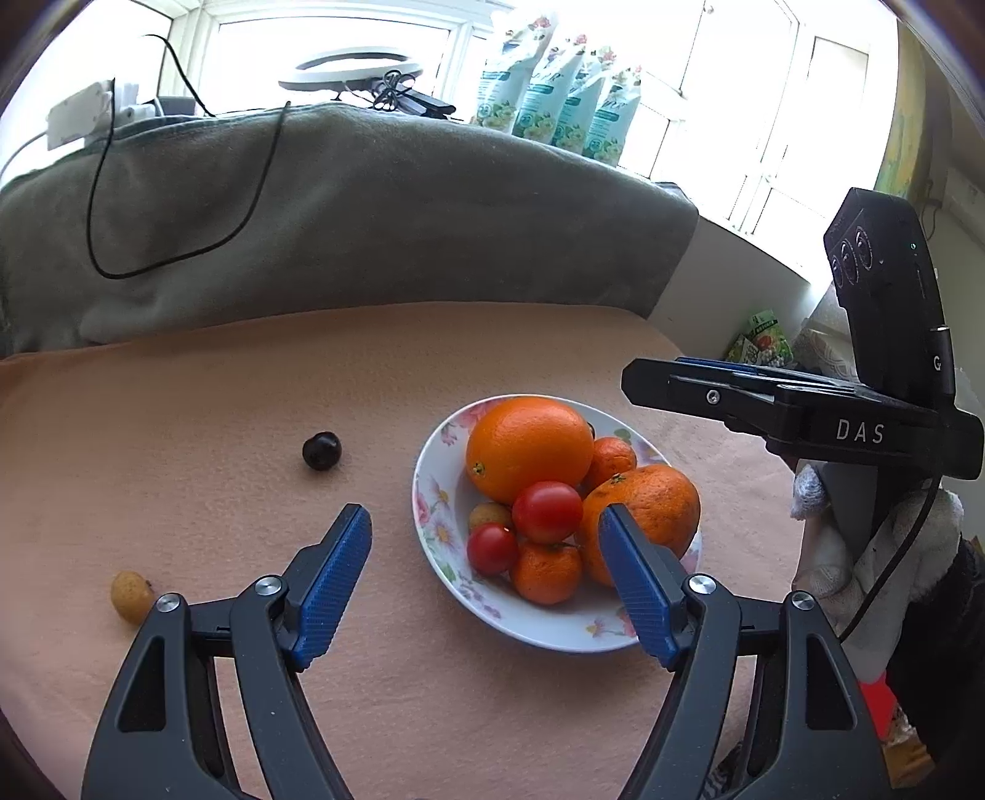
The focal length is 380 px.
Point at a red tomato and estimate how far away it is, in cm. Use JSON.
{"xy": [548, 506], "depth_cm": 17.0}
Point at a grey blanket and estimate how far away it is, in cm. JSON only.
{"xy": [377, 207], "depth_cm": 26.2}
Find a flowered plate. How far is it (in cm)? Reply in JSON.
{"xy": [593, 620], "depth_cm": 16.4}
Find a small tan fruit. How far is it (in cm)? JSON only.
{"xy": [487, 512], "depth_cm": 19.6}
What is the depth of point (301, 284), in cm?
27.4
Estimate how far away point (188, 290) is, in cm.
22.8
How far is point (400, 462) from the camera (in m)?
0.239
